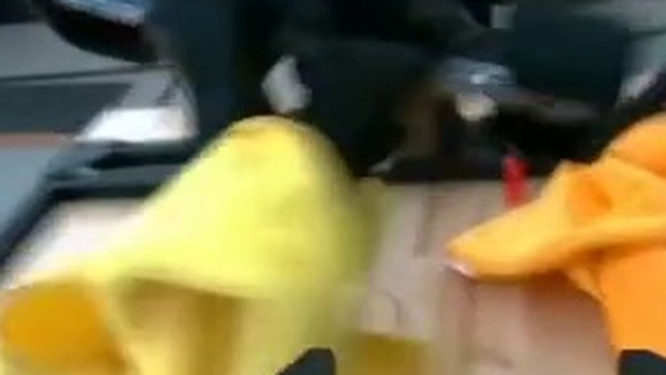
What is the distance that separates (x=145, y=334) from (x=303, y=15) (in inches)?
3.79

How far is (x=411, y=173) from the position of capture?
653 mm

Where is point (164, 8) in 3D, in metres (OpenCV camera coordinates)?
(-0.045, -0.049, 0.217)

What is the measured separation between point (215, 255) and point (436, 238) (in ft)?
1.317

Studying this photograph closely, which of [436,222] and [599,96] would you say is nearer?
[599,96]

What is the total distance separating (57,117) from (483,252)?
2954 millimetres

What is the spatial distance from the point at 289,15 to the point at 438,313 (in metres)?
0.337

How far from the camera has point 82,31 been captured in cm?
24.9

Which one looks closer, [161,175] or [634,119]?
[634,119]

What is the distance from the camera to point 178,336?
0.203 metres

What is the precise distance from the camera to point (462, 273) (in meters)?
0.538

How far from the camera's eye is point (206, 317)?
0.672 ft

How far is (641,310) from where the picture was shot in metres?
0.435

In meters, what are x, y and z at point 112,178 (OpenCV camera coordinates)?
(-0.207, -0.007, 0.749)

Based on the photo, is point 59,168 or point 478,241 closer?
point 478,241

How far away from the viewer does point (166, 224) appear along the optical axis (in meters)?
0.204

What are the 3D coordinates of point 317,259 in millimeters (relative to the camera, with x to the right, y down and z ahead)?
(-4, 19, 202)

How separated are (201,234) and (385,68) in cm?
6.5

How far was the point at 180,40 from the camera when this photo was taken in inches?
8.41

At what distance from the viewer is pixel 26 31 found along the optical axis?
425.4 cm

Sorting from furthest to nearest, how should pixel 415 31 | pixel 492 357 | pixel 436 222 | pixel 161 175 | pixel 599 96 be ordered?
pixel 161 175
pixel 436 222
pixel 492 357
pixel 415 31
pixel 599 96

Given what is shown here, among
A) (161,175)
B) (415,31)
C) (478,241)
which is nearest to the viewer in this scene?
(415,31)

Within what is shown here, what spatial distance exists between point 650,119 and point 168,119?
49.9cm
